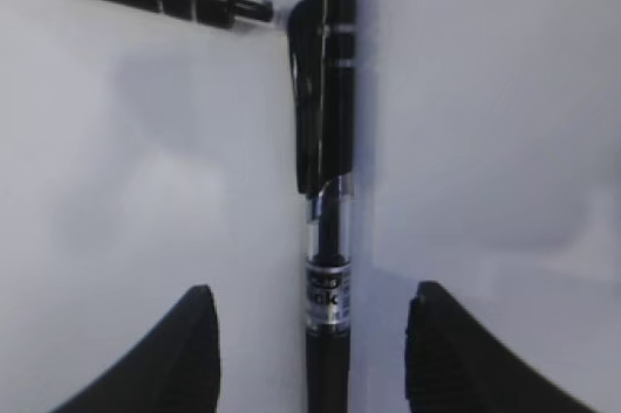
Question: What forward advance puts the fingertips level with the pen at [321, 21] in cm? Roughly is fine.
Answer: 3 centimetres.

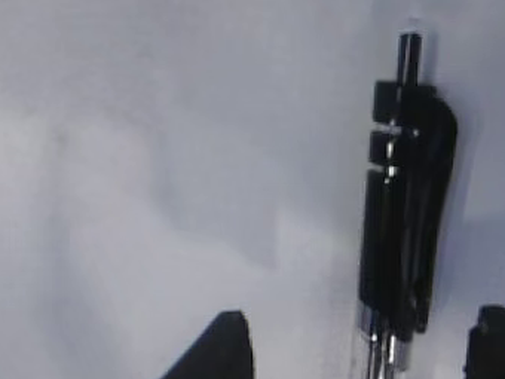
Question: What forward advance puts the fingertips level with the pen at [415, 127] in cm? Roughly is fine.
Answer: 2 centimetres.

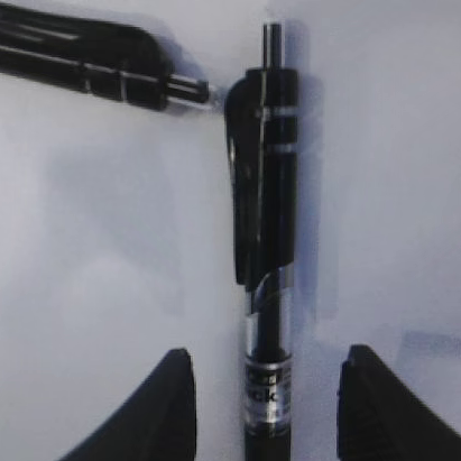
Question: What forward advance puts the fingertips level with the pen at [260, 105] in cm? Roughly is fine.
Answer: 2 centimetres.

